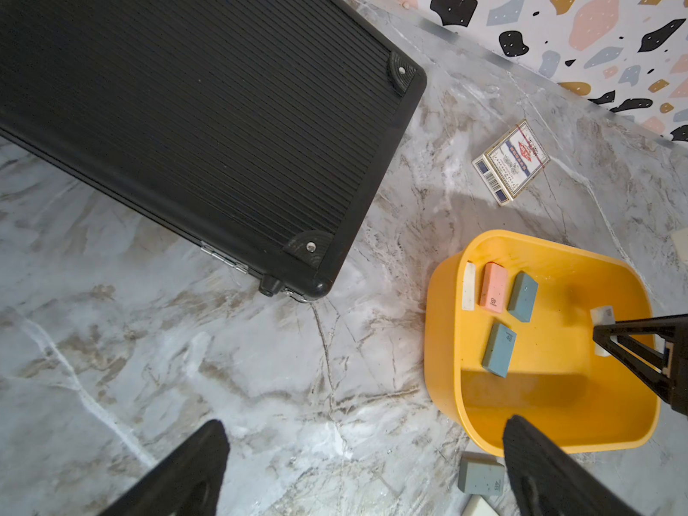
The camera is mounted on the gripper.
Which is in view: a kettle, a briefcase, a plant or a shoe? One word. Briefcase
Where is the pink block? In the yellow-orange container
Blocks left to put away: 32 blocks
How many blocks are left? There are 32 blocks left to put away.
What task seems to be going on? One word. Sorting
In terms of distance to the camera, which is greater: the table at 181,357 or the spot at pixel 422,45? The spot at pixel 422,45.
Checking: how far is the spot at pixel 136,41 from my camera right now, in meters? 0.186 metres.
